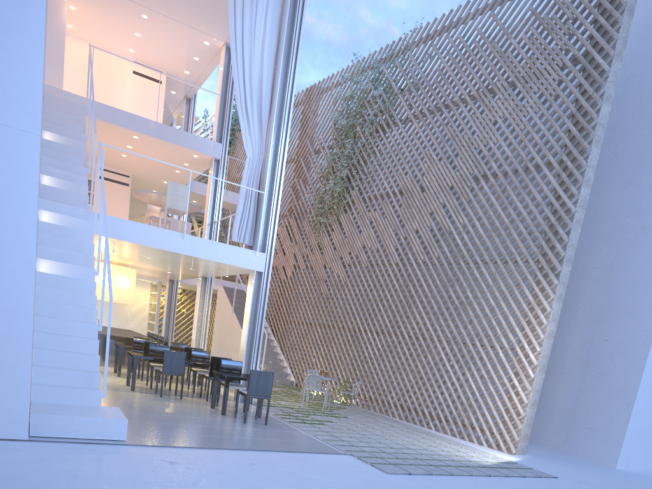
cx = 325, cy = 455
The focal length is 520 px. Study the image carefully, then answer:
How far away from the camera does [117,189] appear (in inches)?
292

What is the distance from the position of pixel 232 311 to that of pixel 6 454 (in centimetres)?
611

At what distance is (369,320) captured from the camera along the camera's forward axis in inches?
245

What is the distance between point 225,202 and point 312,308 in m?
2.59

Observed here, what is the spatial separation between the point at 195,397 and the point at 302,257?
3541mm

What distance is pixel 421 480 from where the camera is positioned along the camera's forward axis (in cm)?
315

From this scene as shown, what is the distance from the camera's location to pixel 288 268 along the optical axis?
7.77 meters

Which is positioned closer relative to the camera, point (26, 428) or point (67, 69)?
point (26, 428)

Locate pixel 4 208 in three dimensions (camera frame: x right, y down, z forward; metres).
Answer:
(-1.42, -1.09, 2.31)

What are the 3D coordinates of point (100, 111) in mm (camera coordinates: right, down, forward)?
(-2344, -3582, 5455)

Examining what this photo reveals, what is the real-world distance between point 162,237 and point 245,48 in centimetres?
172

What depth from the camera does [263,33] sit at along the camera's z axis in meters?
4.44

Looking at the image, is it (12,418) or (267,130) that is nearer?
(12,418)

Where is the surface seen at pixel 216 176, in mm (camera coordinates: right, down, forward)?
(-1295, -3301, 6211)

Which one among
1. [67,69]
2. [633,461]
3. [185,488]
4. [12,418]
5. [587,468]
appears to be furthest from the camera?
[67,69]

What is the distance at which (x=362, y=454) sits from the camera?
3.58 metres

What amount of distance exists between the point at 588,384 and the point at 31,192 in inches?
189

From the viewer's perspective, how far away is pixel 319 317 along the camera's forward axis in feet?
23.3

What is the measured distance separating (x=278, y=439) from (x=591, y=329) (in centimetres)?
346

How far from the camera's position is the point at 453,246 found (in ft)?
17.1

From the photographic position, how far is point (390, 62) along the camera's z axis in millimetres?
6057

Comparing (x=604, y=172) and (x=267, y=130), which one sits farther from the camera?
(x=604, y=172)

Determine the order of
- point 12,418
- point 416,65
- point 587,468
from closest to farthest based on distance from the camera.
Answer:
1. point 12,418
2. point 587,468
3. point 416,65
